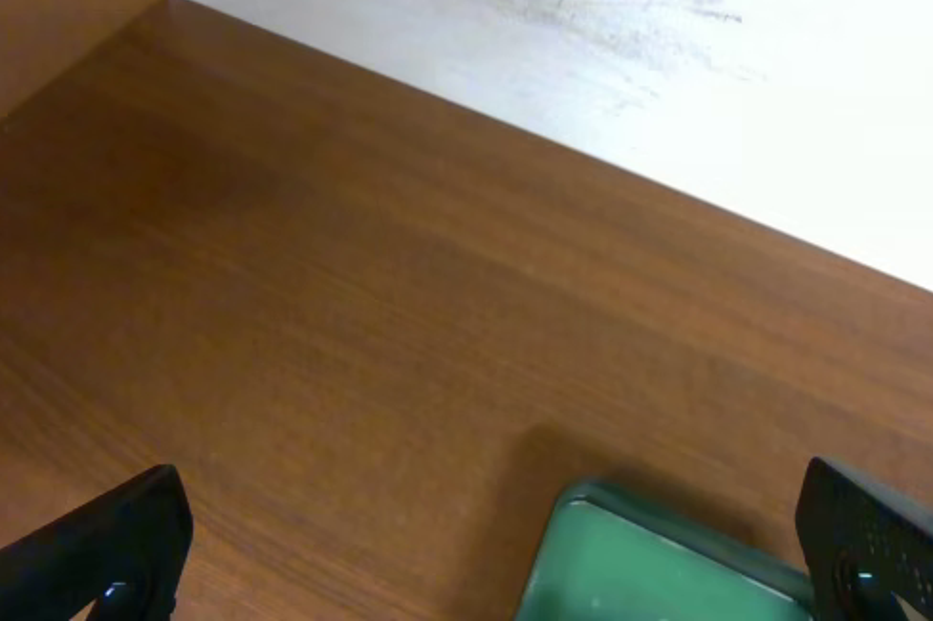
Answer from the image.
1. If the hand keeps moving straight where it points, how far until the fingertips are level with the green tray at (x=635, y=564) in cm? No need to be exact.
20 cm
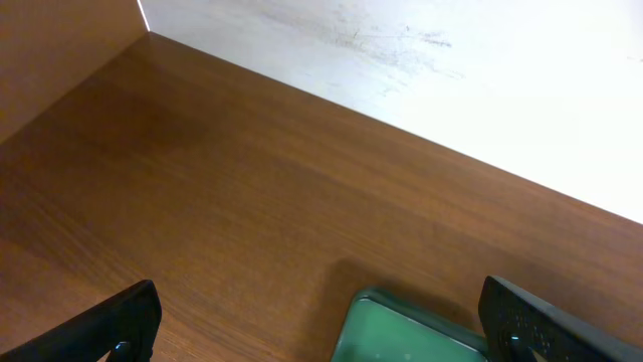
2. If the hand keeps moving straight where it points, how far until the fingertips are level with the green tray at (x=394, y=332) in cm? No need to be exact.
20 cm
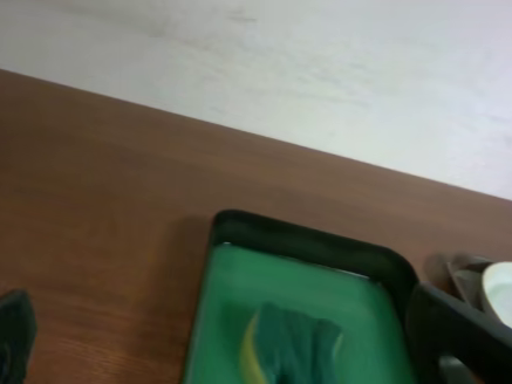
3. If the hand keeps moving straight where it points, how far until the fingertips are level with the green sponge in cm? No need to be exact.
11 cm
